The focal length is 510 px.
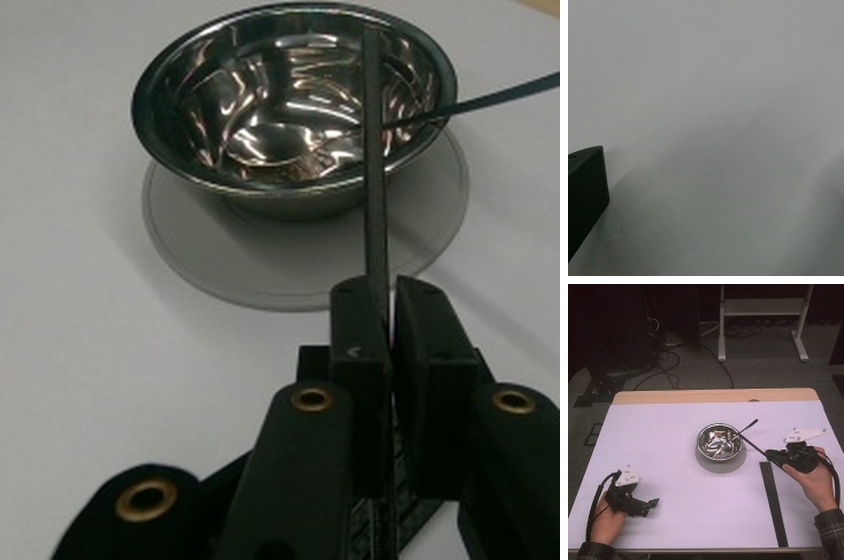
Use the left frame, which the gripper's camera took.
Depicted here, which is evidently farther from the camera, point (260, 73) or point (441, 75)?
point (260, 73)

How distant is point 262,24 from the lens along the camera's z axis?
25.6 cm

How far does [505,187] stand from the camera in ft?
0.781

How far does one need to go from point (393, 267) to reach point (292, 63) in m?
0.123

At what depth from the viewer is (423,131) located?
0.626ft

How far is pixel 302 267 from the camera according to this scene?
219 mm

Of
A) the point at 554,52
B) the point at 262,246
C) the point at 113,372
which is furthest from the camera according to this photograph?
the point at 554,52

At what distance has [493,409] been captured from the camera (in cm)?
6.3

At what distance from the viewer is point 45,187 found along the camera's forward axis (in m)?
0.273

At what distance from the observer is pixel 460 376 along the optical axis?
6.8 cm

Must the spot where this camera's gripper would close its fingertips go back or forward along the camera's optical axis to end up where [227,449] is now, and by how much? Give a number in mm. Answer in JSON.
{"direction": "forward", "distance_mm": 71}

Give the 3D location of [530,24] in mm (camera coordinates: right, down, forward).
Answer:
(167, -170, 320)

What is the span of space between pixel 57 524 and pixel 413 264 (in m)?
0.162

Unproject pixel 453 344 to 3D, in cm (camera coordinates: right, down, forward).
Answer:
(2.6, 0.9, 7.2)

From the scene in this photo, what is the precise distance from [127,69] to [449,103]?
0.219 meters

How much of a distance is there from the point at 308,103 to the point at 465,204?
9.7 cm

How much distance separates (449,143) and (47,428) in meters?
0.221

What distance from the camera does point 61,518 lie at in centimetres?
17.6

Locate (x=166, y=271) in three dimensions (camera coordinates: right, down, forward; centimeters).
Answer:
(-4.9, -0.4, 23.2)

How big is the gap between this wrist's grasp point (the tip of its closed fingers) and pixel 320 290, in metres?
0.101

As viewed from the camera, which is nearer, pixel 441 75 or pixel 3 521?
pixel 3 521

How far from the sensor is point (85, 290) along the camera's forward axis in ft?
0.757

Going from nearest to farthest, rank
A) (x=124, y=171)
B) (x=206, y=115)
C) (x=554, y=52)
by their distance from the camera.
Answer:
(x=206, y=115)
(x=124, y=171)
(x=554, y=52)

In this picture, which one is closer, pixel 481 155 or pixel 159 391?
pixel 159 391

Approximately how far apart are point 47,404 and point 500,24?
1.122 feet

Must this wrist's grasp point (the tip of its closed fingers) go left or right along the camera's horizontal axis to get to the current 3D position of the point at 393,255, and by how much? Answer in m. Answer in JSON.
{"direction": "right", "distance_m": 0.029}

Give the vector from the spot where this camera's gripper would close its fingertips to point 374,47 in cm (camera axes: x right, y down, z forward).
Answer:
(0.9, -8.0, 4.6)
